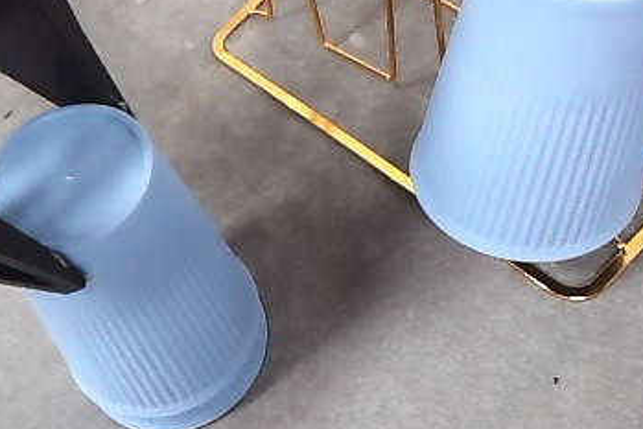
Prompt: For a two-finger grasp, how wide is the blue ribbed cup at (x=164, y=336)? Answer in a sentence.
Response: That'd be about 66 mm.

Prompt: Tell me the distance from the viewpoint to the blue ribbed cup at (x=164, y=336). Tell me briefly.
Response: About 283 mm from the camera.

